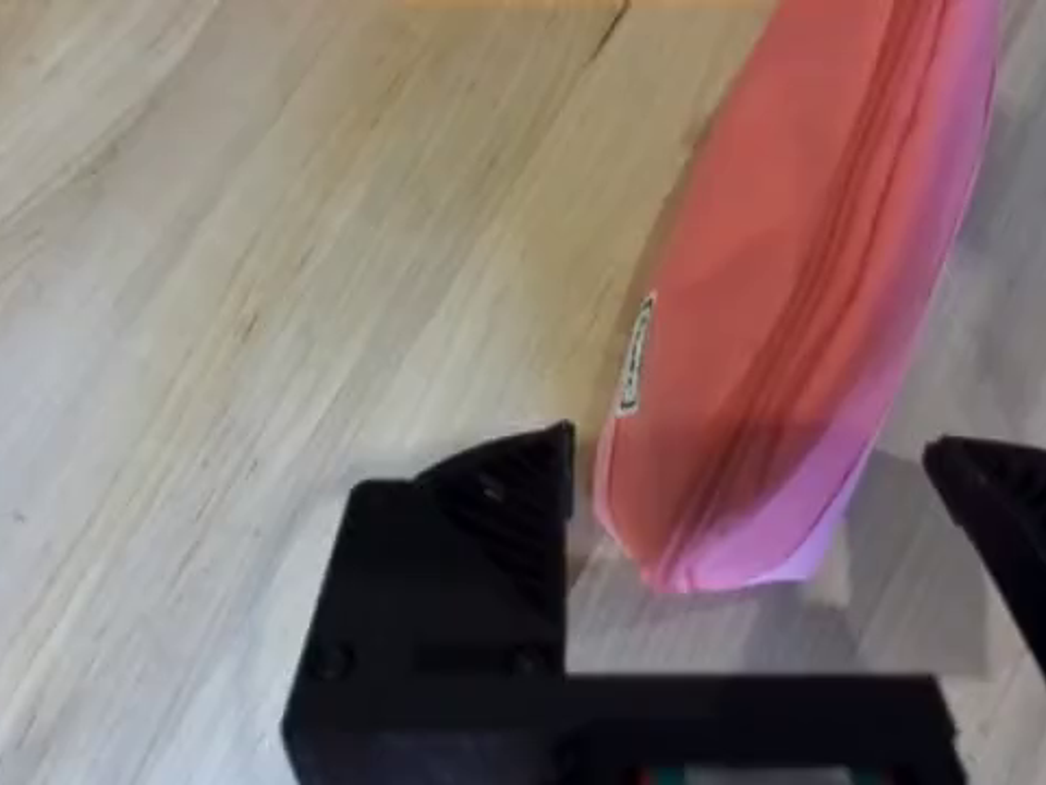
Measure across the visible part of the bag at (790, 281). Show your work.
Actual span ≈ 7.3 cm
Endpoints: (669, 237), (917, 327)
Span in the image = √((917 - 669)² + (327 - 237)²) = 264 px
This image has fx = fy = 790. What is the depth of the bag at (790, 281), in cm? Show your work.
Distance = focal length · actual span / span in the image = 790 · 7.3 / 264 = 21.8 cm
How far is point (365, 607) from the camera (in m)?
0.110
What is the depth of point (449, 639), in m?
0.104
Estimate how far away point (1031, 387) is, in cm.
27.8
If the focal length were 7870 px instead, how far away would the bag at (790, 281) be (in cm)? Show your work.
Distance = focal length · actual span / span in the image = 7870 · 7.3 / 264 = 217.6 cm
